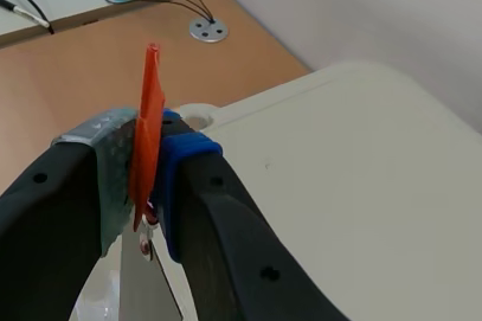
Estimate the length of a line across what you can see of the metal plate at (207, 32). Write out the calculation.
Real span ≈ 7.4 cm
Edge pixels: (190, 30), (227, 30)
Span in the image = 227 − 190 = 37 px
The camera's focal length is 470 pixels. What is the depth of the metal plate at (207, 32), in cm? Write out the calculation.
Depth = focal length × real span / span in the image = 470 × 7.4 / 37 = 94.0 cm
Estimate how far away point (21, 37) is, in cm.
86.7
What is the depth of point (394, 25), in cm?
65.8
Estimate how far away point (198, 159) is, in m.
0.101
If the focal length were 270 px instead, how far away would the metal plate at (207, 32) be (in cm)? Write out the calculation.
Depth = focal length × real span / span in the image = 270 × 7.4 / 37 = 54.0 cm
